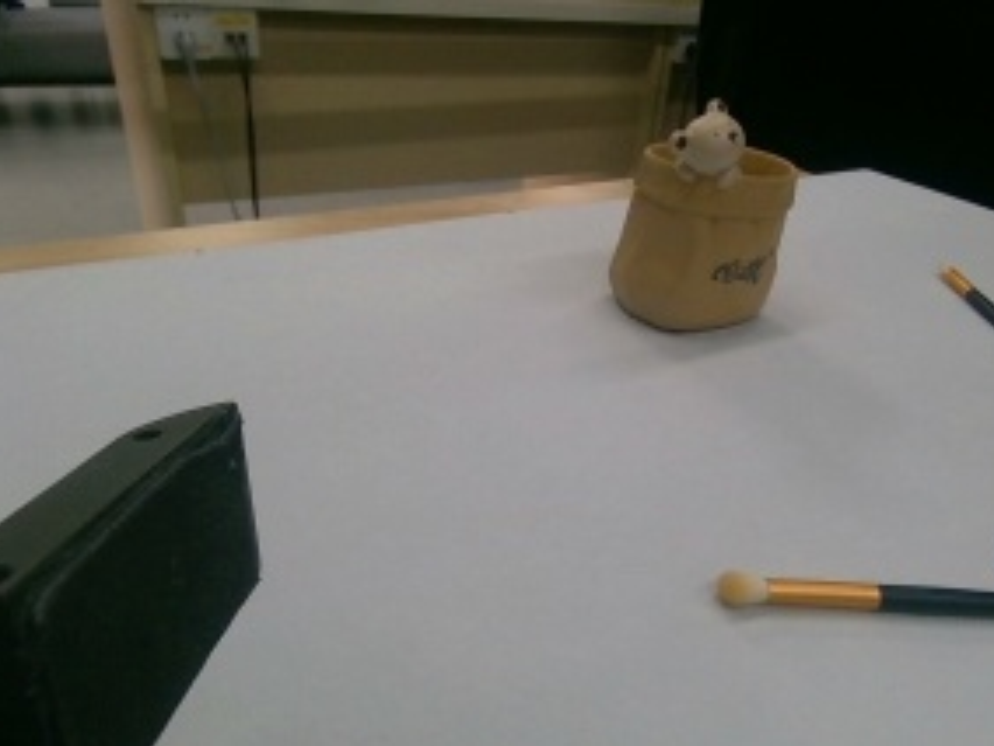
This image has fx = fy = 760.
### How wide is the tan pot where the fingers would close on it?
Just about 7.3 cm.

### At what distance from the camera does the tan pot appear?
The depth is 35.4 cm.

